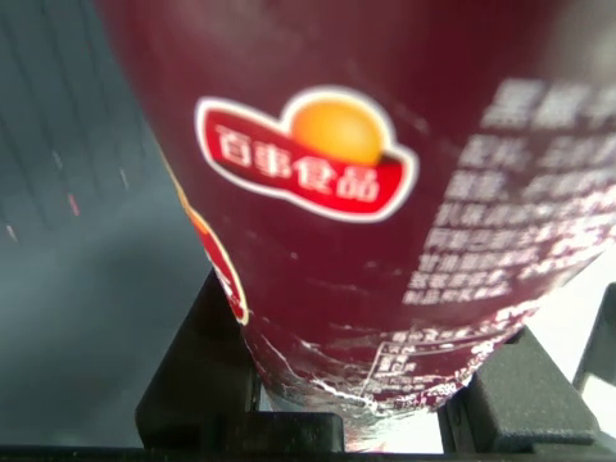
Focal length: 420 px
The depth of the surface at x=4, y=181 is 11.5 inches.
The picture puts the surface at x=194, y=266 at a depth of 13.6 inches.
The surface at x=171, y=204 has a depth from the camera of 15.2 inches.
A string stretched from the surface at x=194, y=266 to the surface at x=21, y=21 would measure 7.8 inches.
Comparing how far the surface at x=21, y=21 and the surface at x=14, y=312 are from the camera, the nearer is the surface at x=21, y=21.
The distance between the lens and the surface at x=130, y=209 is 14.7 inches.
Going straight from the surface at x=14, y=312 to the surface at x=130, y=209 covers 4.8 inches.
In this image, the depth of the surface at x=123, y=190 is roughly 15.3 inches.
